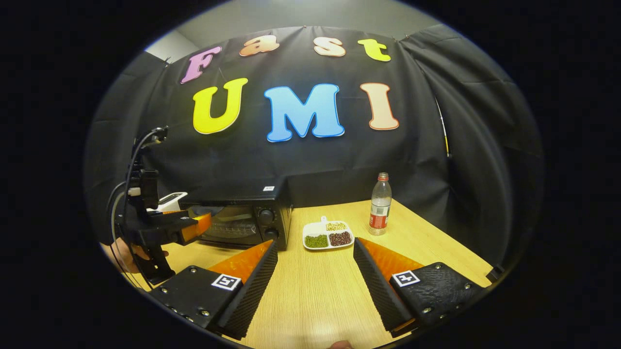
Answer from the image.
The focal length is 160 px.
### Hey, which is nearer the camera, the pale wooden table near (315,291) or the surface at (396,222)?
the pale wooden table near (315,291)

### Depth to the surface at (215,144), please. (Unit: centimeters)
Close to 62.4 cm.

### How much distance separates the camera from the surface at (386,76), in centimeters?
The surface at (386,76) sits about 61.0 cm away.

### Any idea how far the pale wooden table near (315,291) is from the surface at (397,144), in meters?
Roughly 0.755 m.

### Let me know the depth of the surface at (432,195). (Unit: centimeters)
Around 67.8 cm.

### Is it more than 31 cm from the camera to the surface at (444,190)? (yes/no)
Yes.

